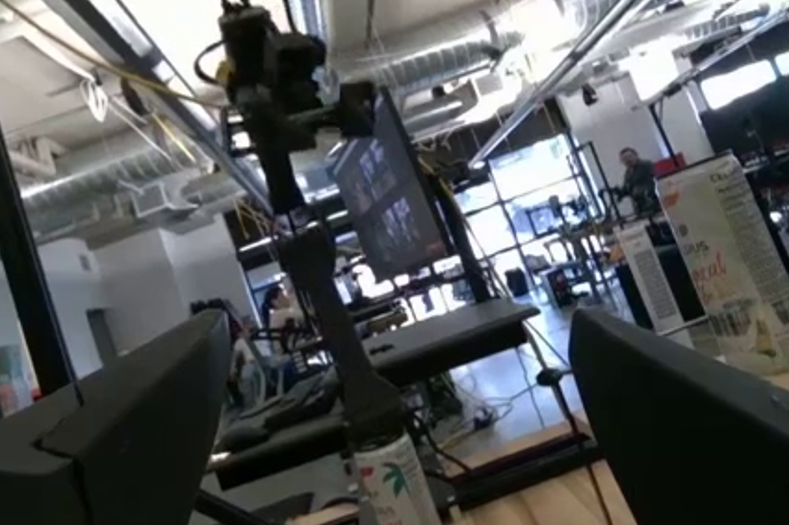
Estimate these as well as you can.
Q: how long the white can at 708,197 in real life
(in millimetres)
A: Maybe 156 millimetres.
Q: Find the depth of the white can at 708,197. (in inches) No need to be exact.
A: About 17 inches.
